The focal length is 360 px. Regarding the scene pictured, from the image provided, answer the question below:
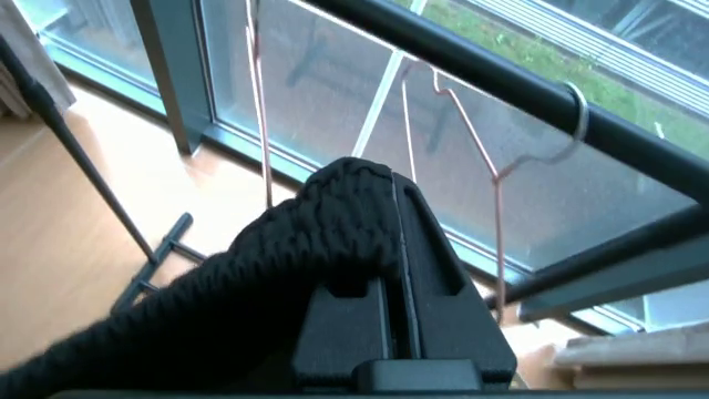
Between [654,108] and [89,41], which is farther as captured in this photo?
[89,41]

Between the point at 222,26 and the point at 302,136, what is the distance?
42.8cm

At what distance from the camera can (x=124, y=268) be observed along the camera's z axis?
118.6 centimetres

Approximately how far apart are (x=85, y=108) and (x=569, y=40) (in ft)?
5.286

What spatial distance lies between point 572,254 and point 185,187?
1.399 m

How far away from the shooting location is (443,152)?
1081 millimetres

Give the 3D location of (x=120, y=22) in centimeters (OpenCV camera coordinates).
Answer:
(-76.5, -58.0, 117.8)

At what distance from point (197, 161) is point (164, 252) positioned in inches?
14.55

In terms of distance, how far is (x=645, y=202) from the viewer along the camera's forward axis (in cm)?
94.7

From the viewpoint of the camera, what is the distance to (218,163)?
4.574ft

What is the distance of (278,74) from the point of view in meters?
1.091

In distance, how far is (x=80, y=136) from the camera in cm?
133.7

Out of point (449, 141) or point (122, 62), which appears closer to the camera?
point (449, 141)

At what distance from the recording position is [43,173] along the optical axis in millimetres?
1256

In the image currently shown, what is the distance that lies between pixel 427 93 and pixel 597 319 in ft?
3.694

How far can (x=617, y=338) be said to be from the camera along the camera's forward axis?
1160 millimetres

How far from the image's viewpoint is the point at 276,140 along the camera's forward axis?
1370mm

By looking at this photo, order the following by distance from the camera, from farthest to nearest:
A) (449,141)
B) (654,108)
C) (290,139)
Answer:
1. (290,139)
2. (449,141)
3. (654,108)

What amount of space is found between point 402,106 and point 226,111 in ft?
2.326

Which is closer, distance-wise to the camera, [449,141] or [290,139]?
[449,141]

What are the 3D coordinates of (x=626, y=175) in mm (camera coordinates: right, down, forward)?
(692, -59, 904)

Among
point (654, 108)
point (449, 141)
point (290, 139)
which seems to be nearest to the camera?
point (654, 108)

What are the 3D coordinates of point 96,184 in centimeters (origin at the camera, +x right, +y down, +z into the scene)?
(-55.4, -3.1, 77.5)
